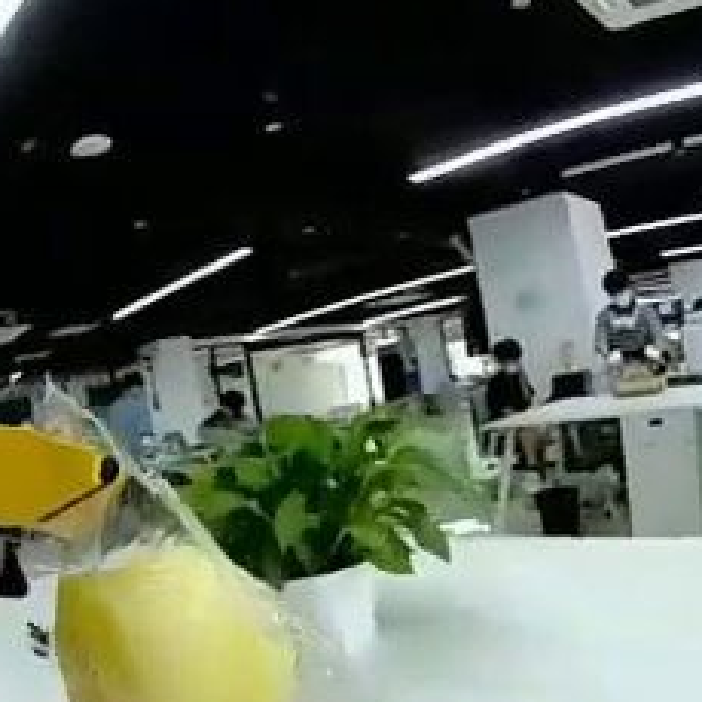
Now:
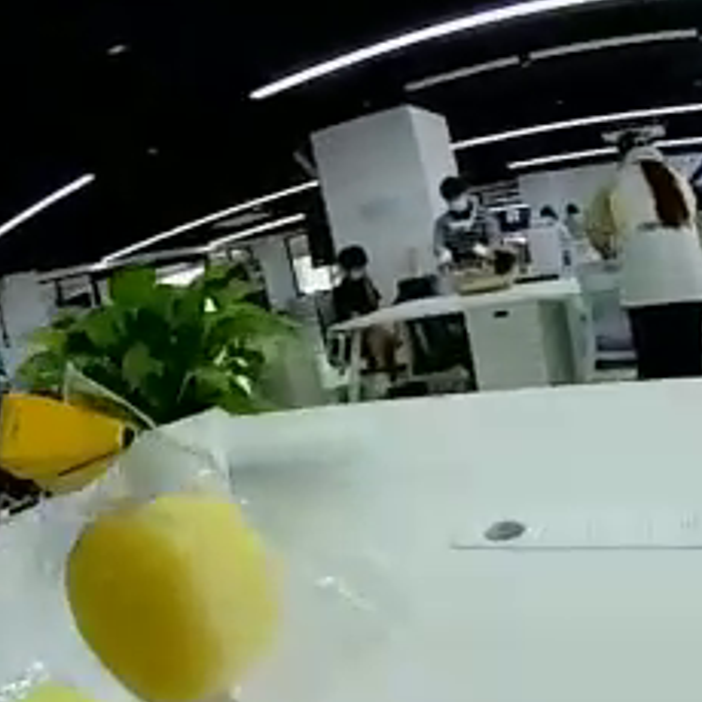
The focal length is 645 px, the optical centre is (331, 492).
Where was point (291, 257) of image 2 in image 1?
[445, 341]
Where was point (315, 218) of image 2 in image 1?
[471, 303]
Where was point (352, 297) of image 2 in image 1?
[506, 392]
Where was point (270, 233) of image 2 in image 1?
[425, 314]
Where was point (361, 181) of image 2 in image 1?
[518, 268]
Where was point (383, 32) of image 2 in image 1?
[539, 117]
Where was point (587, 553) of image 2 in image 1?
out of view
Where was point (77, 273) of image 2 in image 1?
[231, 342]
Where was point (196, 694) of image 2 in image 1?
moved
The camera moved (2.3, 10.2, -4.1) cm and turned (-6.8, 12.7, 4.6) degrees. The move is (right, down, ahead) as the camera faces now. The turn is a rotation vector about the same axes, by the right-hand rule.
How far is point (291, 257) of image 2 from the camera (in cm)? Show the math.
In image 1: (445, 341)
Lens distortion: too large to triangulate
Depth by eye ≈ 561.1 cm
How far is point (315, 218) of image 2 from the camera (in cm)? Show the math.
In image 1: (471, 303)
Lens distortion: too large to triangulate
Depth by eye ≈ 579.3 cm
